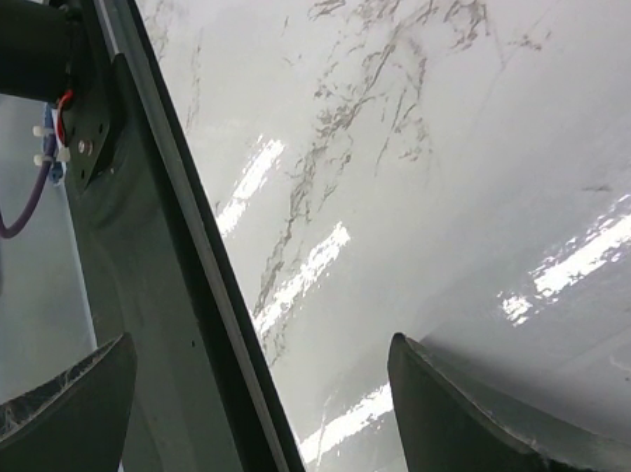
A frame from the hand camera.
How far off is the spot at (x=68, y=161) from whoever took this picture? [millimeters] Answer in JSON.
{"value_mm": 401}
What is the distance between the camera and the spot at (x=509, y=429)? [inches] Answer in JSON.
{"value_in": 3.4}
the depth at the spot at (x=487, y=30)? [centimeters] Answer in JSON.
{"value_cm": 14.1}
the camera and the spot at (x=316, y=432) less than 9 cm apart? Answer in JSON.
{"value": false}
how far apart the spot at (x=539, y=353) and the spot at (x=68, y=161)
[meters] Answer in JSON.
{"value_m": 0.372}
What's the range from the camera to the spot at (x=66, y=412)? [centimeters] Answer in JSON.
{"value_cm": 9.3}
